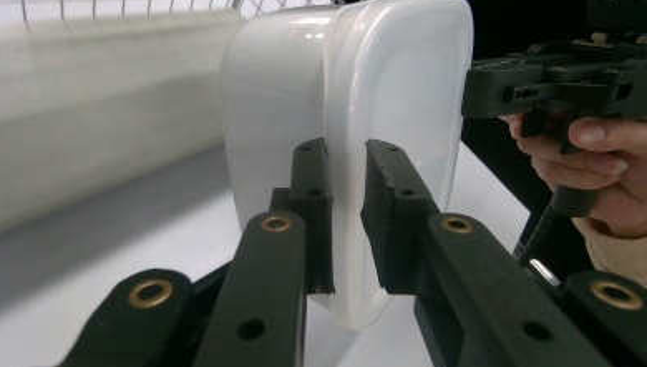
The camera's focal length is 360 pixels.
[request] If I'm looking through this camera, how far away is the surface at [199, 256]?
A) 0.161 m B) 0.263 m
[reply] B) 0.263 m
[request] In terms of depth, which comes first from the camera: the surface at [314, 253] or the surface at [362, 100]?
A) the surface at [362, 100] B) the surface at [314, 253]
[reply] B) the surface at [314, 253]
[request] Depth check: is the surface at [156, 58] in front of the surface at [9, 34] from the camera's point of view?
A) No B) Yes
[reply] A) No
[request] Would the surface at [67, 259] be farther from the viewpoint than the surface at [455, 90]?
A) No B) Yes
[reply] B) Yes
[request] The surface at [362, 100] and the surface at [199, 256]: distance?
A) 0.195 m B) 0.108 m C) 0.353 m D) 0.639 m
[reply] A) 0.195 m
[request] What's the as-the-crow-flies distance from the surface at [314, 253] to the surface at [455, 90]?
A) 0.070 m B) 0.264 m C) 0.136 m
[reply] C) 0.136 m
